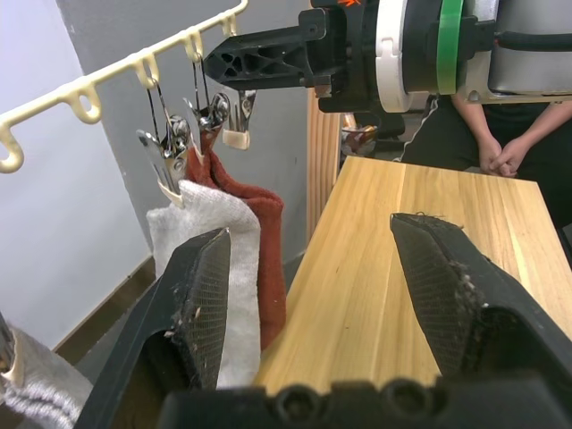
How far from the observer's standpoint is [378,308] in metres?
0.353

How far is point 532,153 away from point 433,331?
1.026 meters

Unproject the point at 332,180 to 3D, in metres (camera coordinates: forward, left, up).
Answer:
(0.505, -0.065, 0.049)

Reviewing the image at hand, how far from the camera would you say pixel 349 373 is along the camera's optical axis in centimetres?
30.3

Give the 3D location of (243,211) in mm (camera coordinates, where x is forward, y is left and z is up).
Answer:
(201, 25, 2)

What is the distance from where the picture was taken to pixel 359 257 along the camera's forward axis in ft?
1.354

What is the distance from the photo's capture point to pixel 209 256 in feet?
0.271

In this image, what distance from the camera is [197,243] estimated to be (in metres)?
0.086

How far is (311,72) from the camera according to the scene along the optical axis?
0.163 meters

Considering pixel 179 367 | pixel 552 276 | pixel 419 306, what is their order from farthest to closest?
pixel 552 276
pixel 419 306
pixel 179 367

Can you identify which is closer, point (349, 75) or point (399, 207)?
point (349, 75)

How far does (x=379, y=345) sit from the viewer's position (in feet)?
1.058

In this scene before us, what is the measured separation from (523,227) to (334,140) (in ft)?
0.892

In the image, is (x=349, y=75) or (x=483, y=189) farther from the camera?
(x=483, y=189)

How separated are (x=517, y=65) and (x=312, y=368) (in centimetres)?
26.5

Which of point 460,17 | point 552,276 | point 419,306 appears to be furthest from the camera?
point 552,276

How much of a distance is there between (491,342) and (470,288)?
0.010 metres

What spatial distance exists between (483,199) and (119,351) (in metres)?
0.547

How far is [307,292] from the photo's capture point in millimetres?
371

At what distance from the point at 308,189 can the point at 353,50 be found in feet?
1.184

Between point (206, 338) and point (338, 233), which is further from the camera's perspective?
point (338, 233)

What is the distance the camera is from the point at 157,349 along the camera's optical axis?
62 mm

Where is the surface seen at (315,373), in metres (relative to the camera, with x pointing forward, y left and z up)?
(0.303, -0.024, -0.138)
